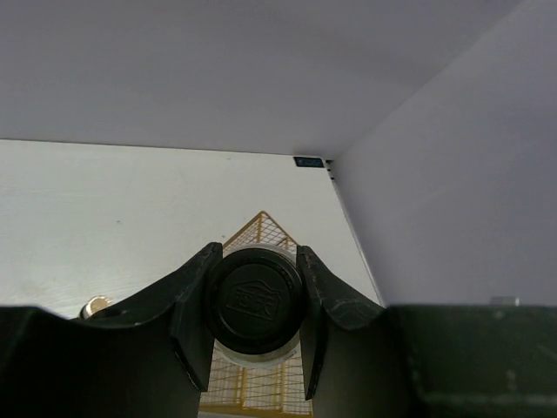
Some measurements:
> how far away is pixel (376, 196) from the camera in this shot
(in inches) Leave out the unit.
37.2
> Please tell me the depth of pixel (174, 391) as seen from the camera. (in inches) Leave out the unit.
3.0
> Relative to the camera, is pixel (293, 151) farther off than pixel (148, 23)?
yes
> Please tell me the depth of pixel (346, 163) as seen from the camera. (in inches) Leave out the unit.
40.3
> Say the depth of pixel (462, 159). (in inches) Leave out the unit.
29.8
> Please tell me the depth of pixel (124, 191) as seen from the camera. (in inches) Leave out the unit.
25.8
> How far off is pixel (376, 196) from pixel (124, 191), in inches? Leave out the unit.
25.2
